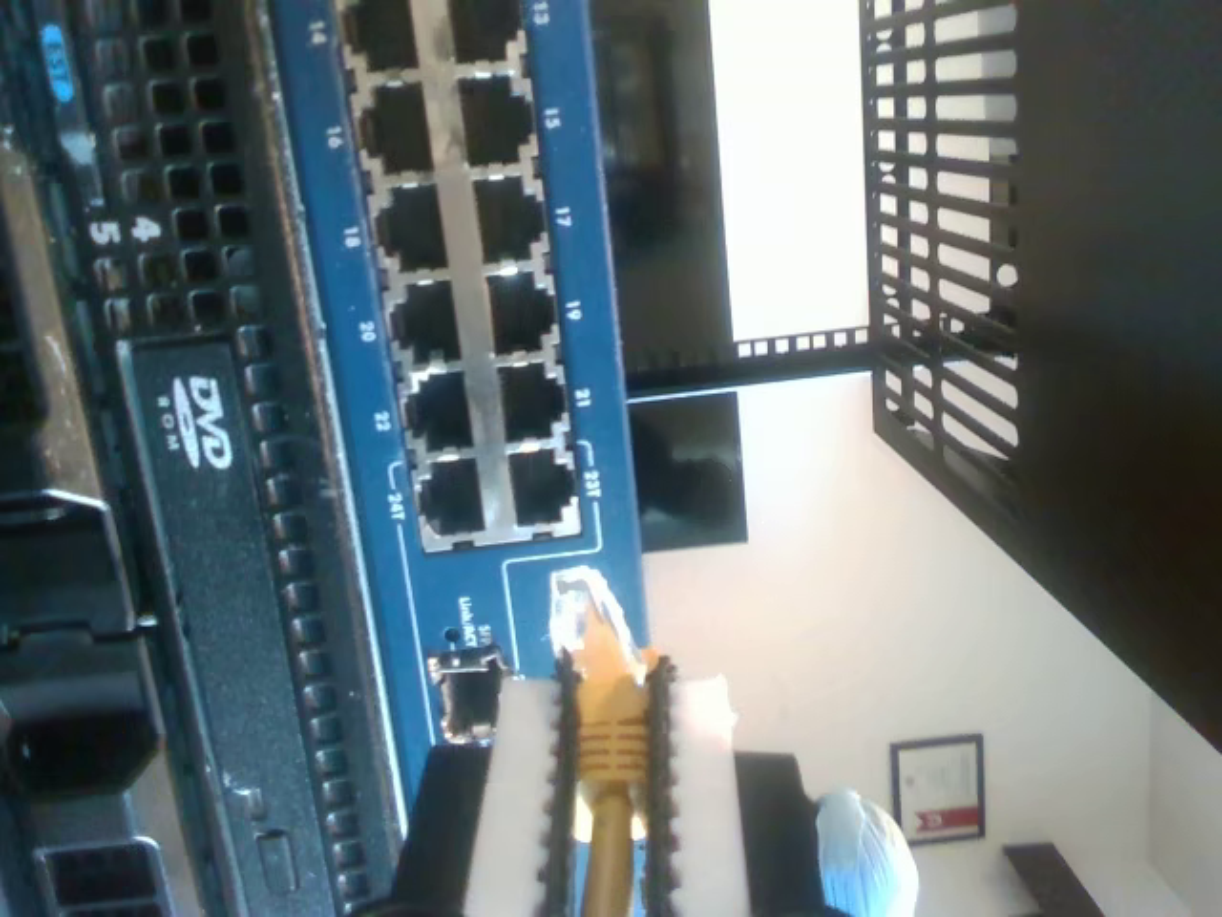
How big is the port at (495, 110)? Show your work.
Real span: about 1.2 cm
Opposite edges: (492, 79), (502, 162)
Span in pixels = sqrt((502 - 492)^2 + (162 - 79)^2) = 84 px
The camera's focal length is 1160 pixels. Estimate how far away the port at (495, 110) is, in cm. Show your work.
Distance from the camera = focal length * real span / span in pixels = 1160 * 1.2 / 84 = 16.6 cm
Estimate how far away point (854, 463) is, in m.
3.876
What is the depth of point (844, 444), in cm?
384.8
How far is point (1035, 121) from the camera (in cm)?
38.1
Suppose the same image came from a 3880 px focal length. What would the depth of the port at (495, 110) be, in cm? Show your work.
Distance from the camera = focal length * real span / span in pixels = 3880 * 1.2 / 84 = 55.4 cm
